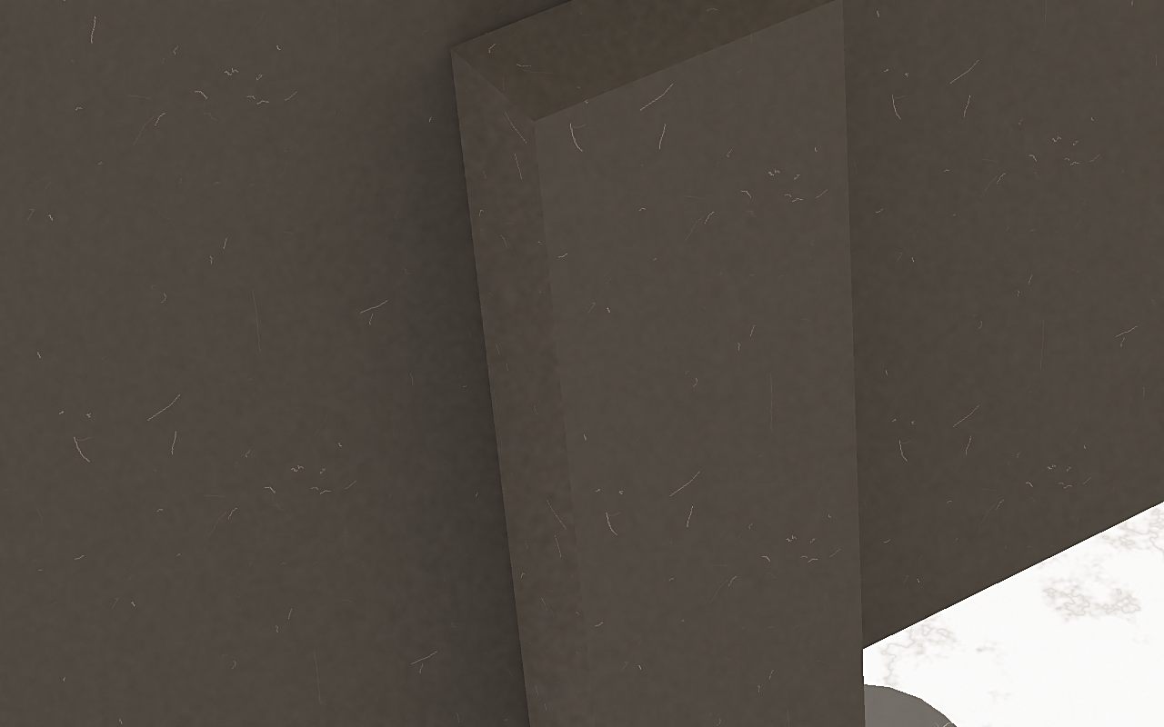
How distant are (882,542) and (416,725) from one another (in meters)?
0.099

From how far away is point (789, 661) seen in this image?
1.927 feet

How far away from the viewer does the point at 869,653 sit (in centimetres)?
80.3

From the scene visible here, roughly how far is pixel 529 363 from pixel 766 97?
0.057 metres

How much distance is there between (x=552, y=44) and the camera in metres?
0.508

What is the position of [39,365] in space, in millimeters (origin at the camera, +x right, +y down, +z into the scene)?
(-81, 0, 501)

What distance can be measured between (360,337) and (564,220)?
1.79 inches

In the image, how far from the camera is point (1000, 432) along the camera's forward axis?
0.629m

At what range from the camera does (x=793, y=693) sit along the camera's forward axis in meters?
0.593

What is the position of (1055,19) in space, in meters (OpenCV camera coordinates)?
(0.082, -0.059, 0.579)

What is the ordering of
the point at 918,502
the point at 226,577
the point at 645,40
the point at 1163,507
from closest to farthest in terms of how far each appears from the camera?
the point at 645,40 < the point at 226,577 < the point at 918,502 < the point at 1163,507

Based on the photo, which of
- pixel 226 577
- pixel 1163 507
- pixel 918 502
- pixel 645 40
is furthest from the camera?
pixel 1163 507

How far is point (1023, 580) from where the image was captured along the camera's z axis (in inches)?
32.24

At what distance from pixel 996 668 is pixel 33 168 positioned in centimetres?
37.4

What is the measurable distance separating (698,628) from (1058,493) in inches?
4.24

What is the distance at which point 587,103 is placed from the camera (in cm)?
49.6

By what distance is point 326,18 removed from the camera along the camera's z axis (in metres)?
0.496

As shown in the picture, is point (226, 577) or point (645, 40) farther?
point (226, 577)

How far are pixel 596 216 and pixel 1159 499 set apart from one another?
0.656 feet

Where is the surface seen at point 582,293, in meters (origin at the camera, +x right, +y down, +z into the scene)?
(0.000, -0.011, 0.515)

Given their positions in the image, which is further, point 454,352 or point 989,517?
point 989,517

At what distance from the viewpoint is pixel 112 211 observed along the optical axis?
1.618ft

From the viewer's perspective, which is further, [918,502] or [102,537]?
[918,502]
